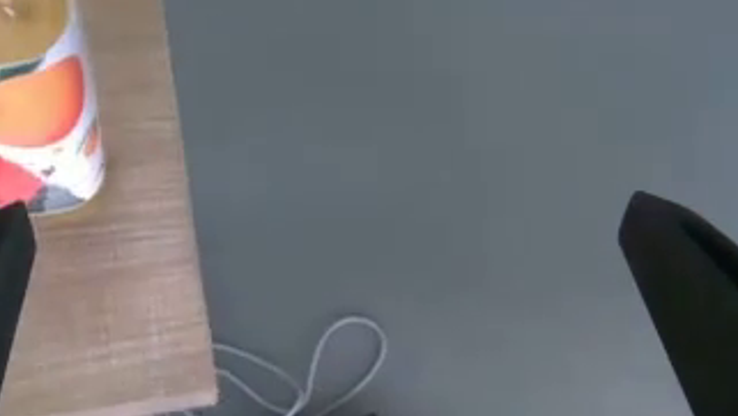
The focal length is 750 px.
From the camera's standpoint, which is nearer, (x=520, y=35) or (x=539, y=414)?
(x=539, y=414)

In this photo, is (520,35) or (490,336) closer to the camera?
(490,336)

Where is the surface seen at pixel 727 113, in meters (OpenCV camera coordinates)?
(0.619, -0.162, 1.424)

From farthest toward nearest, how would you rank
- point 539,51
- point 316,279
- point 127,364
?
point 539,51, point 316,279, point 127,364

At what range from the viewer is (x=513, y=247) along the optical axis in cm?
119.6

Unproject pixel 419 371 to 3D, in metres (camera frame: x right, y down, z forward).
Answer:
(0.068, 0.233, 1.073)

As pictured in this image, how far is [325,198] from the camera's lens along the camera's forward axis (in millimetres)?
1148

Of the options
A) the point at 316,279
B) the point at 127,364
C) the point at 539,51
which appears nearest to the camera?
the point at 127,364

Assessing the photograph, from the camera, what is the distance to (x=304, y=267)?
109.1 centimetres

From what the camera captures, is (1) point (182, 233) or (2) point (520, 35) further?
(2) point (520, 35)

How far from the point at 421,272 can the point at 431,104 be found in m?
0.30

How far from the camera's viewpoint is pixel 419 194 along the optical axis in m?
1.20

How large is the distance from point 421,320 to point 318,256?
0.18 meters

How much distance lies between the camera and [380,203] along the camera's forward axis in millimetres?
1169

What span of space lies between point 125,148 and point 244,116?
86.5cm

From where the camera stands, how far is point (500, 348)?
3.675 ft

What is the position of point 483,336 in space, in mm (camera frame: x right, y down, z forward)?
(163, 190, 1122)

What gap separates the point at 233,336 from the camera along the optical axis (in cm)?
102.0

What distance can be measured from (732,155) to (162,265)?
129.0 centimetres

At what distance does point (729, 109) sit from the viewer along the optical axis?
143.0 cm

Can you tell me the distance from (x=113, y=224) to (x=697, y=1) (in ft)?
4.81

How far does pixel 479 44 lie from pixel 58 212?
1.15m

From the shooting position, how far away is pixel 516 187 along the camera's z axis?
1.25 meters
